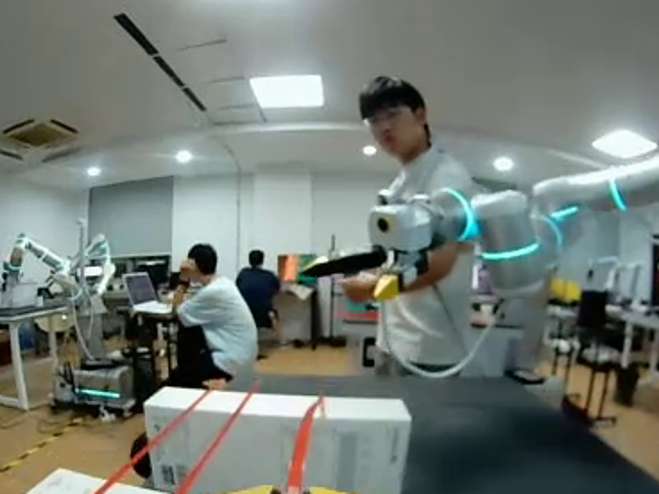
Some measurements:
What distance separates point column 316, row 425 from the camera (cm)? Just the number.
33.8
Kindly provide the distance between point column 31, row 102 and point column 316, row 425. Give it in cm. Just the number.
370.2
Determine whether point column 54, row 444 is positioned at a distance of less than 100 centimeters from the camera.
No.
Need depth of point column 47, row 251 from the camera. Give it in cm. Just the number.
214.8
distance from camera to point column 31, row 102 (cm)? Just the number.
245.6
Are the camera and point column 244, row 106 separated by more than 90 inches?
Yes.
